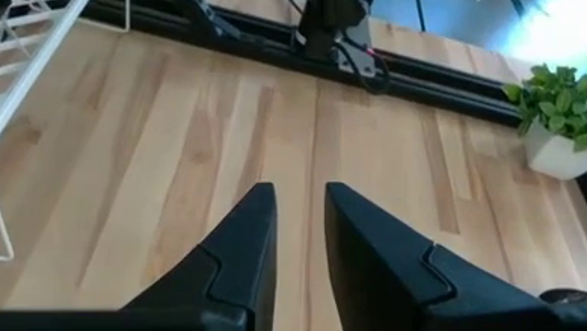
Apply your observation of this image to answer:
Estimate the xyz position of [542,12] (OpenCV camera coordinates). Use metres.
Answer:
(1.530, -0.941, 3.031)

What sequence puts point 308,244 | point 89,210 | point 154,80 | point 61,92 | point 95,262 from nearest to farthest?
1. point 95,262
2. point 89,210
3. point 308,244
4. point 61,92
5. point 154,80

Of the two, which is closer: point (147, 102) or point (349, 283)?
point (349, 283)

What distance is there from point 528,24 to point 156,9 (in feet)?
9.189

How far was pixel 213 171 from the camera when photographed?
49.9 centimetres

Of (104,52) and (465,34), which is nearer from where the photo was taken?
(104,52)

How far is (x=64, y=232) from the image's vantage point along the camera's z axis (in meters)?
0.412

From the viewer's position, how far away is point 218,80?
1.928ft

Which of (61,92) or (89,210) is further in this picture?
(61,92)

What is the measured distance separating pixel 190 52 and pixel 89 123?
17.4cm

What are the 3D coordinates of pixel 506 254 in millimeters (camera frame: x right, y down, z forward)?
(222, 92, 536)

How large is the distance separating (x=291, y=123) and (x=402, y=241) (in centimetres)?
50.1

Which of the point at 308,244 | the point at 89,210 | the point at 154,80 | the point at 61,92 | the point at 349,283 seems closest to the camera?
the point at 349,283

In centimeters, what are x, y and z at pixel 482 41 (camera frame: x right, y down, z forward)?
(98.5, -65.1, 258.2)

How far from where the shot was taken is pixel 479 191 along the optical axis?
0.587 m

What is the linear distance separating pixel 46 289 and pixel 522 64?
74.5 centimetres

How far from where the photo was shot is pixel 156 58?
583 millimetres

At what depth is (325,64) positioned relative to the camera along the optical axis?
63.5cm

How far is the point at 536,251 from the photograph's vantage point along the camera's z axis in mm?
550

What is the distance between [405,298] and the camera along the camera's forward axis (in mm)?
66

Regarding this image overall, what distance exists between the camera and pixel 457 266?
0.233 feet

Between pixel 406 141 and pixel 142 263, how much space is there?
13.72 inches

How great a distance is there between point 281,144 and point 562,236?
333mm
